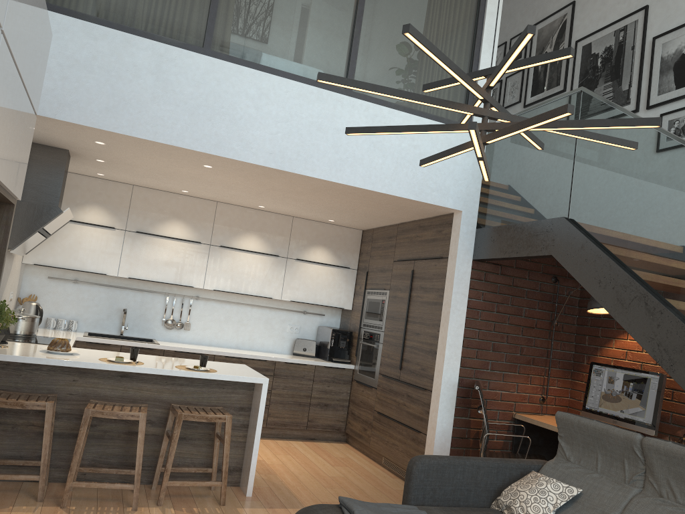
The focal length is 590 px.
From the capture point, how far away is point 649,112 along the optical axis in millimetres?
5094

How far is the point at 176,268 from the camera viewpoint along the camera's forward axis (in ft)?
20.3

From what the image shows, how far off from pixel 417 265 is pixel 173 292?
8.87ft

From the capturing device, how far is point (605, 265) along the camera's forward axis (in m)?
3.72

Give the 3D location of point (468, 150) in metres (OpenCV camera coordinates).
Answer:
(0.45, -0.38, 2.13)

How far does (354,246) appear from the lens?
694 centimetres

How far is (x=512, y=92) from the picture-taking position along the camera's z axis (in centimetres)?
698

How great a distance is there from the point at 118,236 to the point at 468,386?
145 inches

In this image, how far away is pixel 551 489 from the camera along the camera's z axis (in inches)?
130

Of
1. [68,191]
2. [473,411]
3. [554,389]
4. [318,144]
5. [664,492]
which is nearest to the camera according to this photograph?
[664,492]

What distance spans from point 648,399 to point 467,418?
139cm

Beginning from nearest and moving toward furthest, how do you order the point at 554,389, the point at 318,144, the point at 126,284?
the point at 318,144, the point at 554,389, the point at 126,284

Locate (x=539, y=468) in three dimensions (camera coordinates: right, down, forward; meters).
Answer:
(1.21, 1.30, 3.65)

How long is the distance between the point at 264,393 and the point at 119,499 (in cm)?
116

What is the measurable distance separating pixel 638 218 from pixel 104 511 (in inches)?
146

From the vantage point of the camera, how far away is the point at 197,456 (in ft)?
14.4

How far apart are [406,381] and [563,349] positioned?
1.46m

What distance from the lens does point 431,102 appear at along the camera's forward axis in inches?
79.2

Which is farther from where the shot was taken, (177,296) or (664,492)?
(177,296)

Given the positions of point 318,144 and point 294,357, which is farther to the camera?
point 294,357

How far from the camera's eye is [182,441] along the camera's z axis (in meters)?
4.34

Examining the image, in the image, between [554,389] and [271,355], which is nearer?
[554,389]

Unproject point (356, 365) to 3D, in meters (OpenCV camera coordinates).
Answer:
(0.16, 1.19, 6.53)
